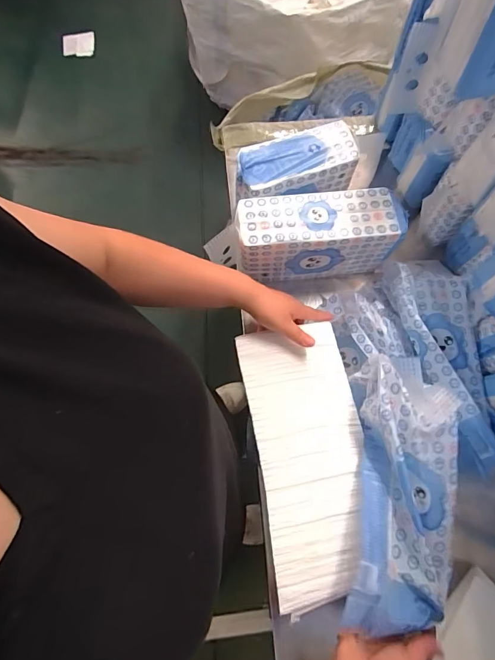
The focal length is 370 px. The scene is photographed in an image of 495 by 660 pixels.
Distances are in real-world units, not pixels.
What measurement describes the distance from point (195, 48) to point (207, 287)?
1304mm

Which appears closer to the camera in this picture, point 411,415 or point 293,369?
point 411,415

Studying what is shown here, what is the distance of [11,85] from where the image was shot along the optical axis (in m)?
1.678

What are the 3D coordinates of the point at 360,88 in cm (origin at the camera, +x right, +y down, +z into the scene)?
(31.2, -66.9, 92.7)

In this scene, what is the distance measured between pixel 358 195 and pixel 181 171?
1533mm

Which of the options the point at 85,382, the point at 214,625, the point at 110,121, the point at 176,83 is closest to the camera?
the point at 85,382

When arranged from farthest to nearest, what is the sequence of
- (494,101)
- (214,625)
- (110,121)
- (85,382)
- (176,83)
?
(110,121), (176,83), (214,625), (494,101), (85,382)

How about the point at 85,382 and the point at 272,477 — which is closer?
the point at 85,382

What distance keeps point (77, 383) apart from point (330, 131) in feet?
1.828

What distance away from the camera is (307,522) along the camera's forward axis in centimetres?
53.0

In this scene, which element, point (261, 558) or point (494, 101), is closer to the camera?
point (494, 101)

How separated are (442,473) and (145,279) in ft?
1.504

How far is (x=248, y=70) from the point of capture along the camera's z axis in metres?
1.300

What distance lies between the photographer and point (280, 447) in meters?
0.556

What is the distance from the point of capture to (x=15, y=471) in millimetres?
228

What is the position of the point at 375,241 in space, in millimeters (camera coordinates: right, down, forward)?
(204, -143, 564)

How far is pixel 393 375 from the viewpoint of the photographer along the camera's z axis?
495mm

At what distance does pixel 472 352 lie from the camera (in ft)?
1.923

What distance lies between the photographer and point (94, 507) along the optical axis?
252 mm

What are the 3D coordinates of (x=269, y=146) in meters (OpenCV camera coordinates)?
(0.038, -0.306, 0.585)

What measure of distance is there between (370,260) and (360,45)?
1049 millimetres

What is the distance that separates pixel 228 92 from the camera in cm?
144.3

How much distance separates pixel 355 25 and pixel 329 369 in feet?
4.024
